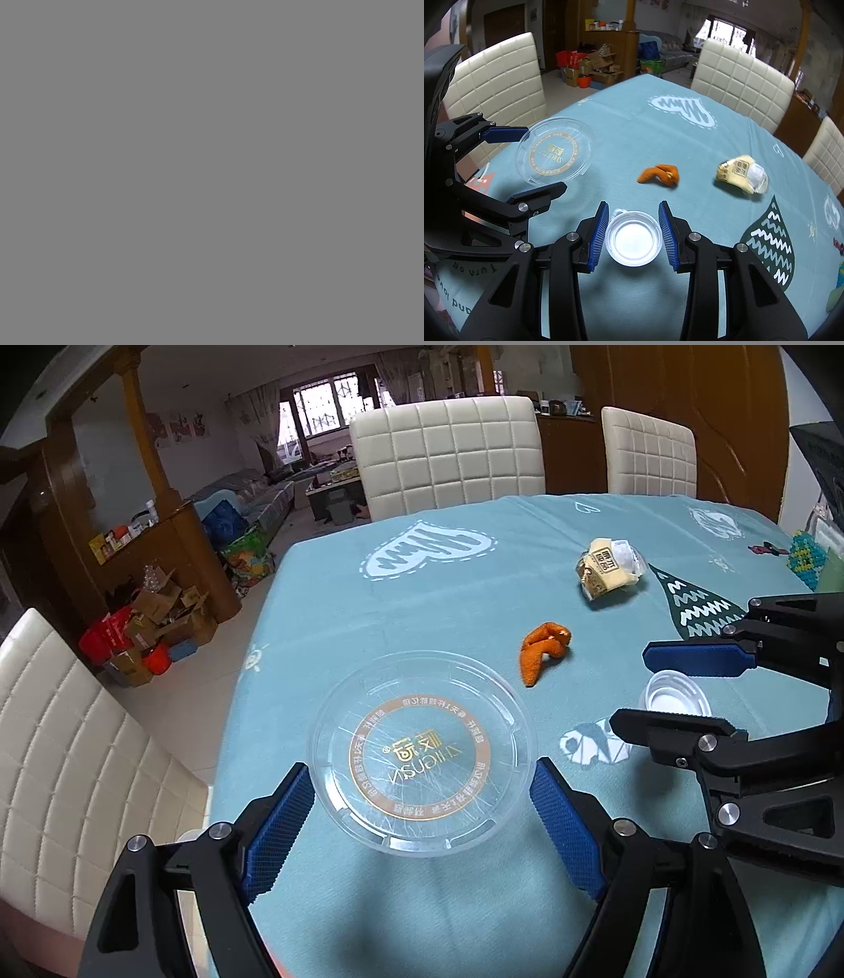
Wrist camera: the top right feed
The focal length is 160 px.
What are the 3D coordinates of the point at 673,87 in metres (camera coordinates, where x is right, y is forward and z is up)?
(0.121, 0.442, 0.249)

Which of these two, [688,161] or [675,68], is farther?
[675,68]

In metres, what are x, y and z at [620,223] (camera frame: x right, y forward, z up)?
(-0.010, 0.111, -0.039)

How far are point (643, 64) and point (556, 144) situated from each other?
8.283 feet

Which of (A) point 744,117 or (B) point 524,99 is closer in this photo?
(A) point 744,117

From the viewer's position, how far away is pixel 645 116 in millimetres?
310

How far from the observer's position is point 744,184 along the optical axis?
191mm

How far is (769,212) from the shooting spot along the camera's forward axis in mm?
189

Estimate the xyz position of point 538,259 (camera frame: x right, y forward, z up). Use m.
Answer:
(-0.047, 0.060, -0.045)

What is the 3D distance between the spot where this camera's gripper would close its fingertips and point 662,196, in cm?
7.6

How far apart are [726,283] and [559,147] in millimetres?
181

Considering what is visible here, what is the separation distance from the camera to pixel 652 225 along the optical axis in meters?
0.111

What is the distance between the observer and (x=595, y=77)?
6.583ft

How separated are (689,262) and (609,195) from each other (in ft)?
0.463

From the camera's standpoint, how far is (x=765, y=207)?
0.638ft

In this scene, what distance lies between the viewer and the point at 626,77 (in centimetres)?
202.6

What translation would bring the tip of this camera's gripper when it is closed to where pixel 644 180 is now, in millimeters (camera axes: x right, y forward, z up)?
(13, 76, 20)

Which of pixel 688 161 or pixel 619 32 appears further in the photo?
pixel 619 32

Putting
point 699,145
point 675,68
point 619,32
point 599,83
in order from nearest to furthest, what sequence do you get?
point 699,145 → point 619,32 → point 599,83 → point 675,68

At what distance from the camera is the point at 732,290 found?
0.153 feet

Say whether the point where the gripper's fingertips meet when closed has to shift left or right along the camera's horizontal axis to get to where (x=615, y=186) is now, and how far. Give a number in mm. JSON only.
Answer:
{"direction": "left", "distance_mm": 24}

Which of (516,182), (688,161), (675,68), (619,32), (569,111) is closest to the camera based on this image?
(516,182)

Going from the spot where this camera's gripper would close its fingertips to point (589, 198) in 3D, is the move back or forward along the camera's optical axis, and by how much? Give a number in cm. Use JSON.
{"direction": "forward", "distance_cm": 5.8}

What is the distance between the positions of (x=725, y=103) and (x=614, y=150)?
52.6 centimetres

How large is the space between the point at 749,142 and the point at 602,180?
328mm

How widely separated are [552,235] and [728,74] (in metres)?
0.678

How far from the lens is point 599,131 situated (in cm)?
26.6
